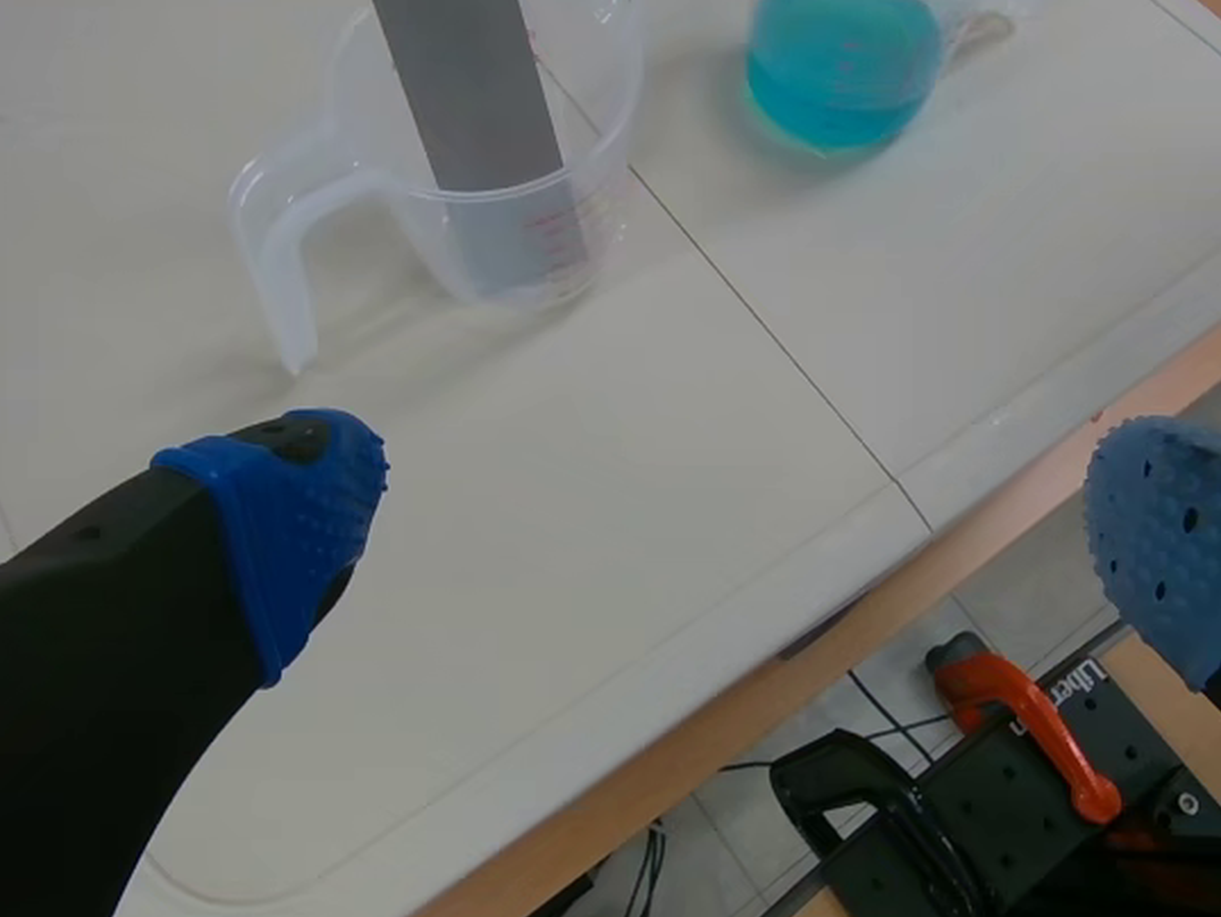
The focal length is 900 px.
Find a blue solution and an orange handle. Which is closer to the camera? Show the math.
Blue solution: pixel (843, 64), depth ~ 32.0 cm
Orange handle: pixel (986, 677), depth ~ 48.2 cm
Compare the depths: 32.0 < 48.2
Closer to the camera: blue solution
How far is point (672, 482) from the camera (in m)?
0.298
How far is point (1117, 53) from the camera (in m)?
0.388
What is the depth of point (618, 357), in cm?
31.7
